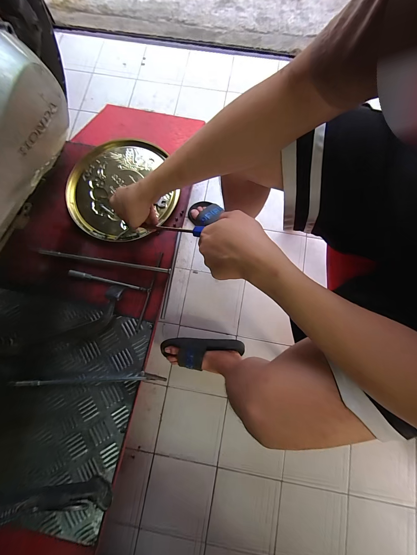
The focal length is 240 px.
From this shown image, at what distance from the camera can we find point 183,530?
70.9cm

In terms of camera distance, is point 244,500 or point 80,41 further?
point 80,41

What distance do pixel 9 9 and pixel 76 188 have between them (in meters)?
0.30

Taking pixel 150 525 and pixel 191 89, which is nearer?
pixel 150 525

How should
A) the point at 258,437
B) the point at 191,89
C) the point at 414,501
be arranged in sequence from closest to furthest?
the point at 258,437, the point at 414,501, the point at 191,89

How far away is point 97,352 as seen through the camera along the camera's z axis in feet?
1.60

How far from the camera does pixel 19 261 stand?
0.53 meters

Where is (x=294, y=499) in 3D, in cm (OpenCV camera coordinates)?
(25.9, 67.1, 71.9)

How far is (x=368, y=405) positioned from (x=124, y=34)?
5.450ft

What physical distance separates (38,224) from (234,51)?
3.789 ft

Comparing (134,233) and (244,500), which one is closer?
(134,233)

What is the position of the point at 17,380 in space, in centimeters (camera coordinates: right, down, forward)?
(-38.0, 20.6, 47.4)

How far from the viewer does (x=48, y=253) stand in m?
0.54

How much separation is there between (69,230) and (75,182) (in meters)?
0.12

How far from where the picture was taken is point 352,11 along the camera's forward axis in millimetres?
208

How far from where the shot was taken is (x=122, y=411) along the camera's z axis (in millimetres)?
471

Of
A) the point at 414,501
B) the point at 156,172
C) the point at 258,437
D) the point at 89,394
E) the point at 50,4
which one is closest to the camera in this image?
the point at 258,437

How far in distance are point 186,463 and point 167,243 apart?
691 mm

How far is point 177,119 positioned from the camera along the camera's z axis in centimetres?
98.1

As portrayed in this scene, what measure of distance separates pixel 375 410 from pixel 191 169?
1.260 ft

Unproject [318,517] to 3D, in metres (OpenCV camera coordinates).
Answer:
(0.325, 0.712, 0.706)

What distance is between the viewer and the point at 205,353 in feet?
2.36

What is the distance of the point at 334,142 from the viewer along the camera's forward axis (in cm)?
37.2
